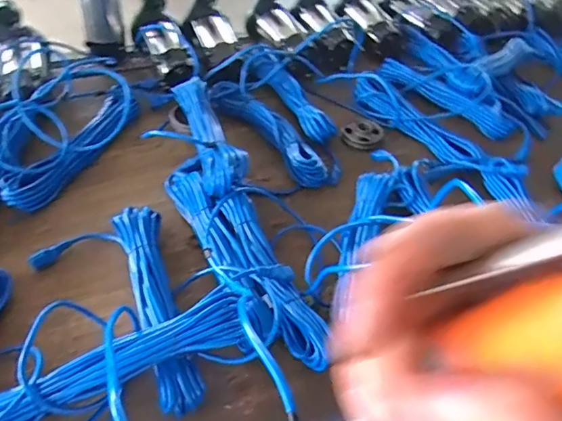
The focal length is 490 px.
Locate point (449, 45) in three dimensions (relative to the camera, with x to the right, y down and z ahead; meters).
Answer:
(0.478, -0.471, 1.392)

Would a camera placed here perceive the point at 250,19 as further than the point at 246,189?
Yes

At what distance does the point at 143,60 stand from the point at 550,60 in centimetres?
109.1

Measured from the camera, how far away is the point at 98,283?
79.6 cm

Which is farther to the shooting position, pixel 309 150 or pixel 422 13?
pixel 422 13

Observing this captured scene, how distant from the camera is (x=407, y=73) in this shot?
47.21 inches

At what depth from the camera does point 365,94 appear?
114.3 centimetres

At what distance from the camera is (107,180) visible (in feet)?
3.010

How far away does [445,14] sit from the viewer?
1377 millimetres

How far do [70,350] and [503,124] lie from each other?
973mm

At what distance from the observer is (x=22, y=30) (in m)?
1.099

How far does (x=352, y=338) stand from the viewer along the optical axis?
13.6 cm

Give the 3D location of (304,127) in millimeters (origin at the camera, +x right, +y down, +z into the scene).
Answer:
(49, -174, 1025)

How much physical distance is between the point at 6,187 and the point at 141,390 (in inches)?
17.30

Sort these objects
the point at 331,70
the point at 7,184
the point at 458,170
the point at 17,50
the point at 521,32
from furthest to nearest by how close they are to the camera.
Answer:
the point at 521,32, the point at 331,70, the point at 17,50, the point at 458,170, the point at 7,184

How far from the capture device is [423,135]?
3.525ft

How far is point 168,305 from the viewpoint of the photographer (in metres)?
0.699

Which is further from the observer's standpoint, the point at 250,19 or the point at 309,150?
the point at 250,19

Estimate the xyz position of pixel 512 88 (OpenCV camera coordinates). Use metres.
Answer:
(0.557, -0.295, 1.180)

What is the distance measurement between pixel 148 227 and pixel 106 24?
1.994ft

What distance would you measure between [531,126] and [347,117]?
1.419 ft

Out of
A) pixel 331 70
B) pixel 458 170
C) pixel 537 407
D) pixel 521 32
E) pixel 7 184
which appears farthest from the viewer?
pixel 521 32

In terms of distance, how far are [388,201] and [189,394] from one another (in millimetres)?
499
